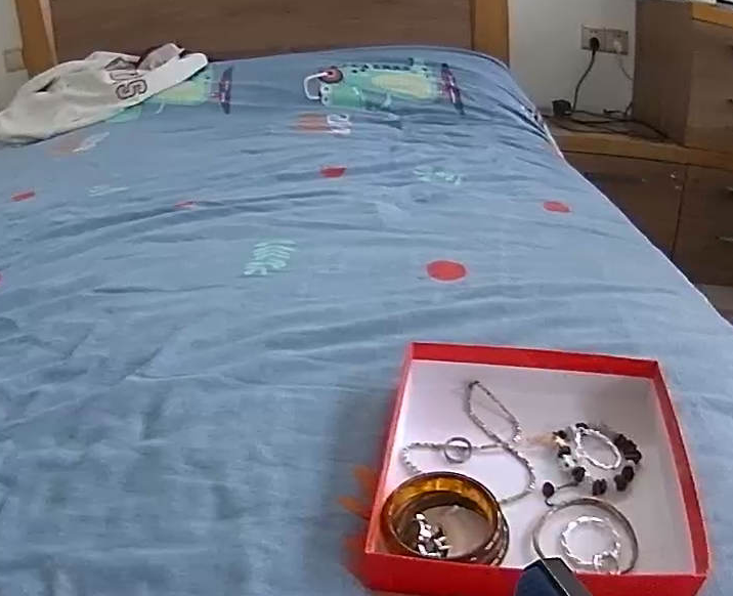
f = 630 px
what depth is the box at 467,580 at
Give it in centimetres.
31.8 centimetres
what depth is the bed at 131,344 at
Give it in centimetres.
54.5 centimetres
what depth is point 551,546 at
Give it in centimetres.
36.0 centimetres
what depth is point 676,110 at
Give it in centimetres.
166.9 centimetres
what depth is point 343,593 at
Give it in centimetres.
33.0 centimetres
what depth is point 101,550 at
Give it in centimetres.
34.6 centimetres
